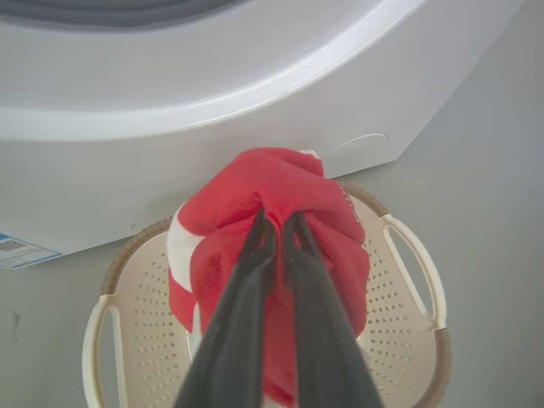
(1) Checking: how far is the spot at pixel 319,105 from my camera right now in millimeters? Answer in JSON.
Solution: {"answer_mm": 272}
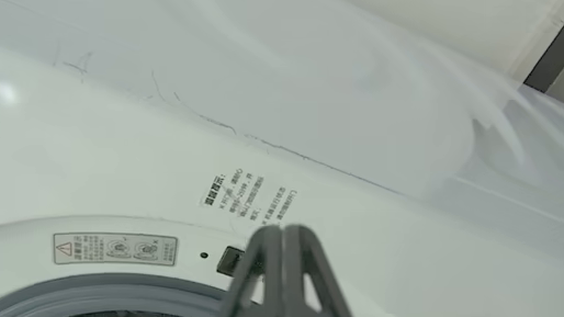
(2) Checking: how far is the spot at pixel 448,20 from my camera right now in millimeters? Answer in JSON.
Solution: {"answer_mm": 921}
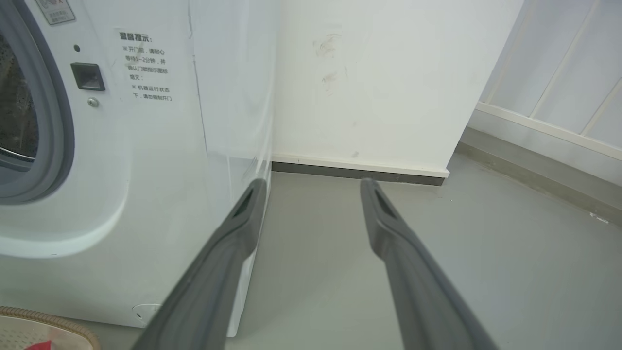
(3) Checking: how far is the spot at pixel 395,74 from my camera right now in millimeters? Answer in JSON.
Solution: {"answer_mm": 774}
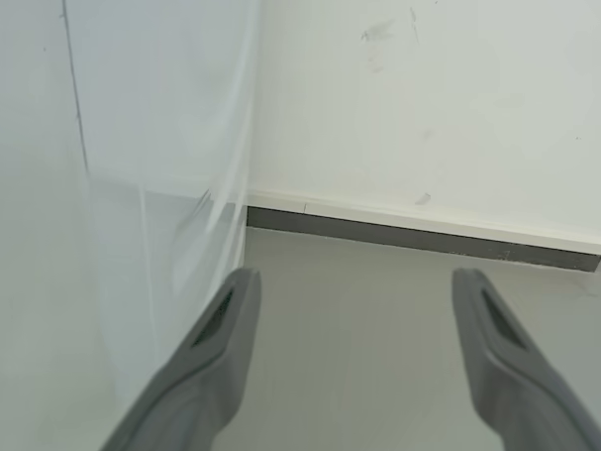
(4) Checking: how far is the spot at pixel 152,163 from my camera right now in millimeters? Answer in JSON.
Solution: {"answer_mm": 291}
